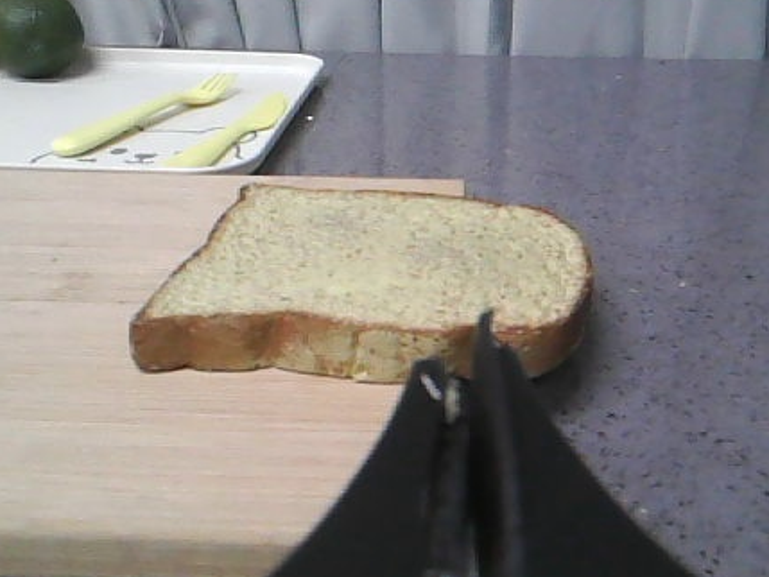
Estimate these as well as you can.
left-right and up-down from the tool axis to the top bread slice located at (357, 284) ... Left: 4 centimetres, down: 6 centimetres
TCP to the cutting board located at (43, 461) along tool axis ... 10 centimetres
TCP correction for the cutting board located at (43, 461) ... Left: 11 centimetres, down: 8 centimetres
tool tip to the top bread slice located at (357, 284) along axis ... 17 centimetres
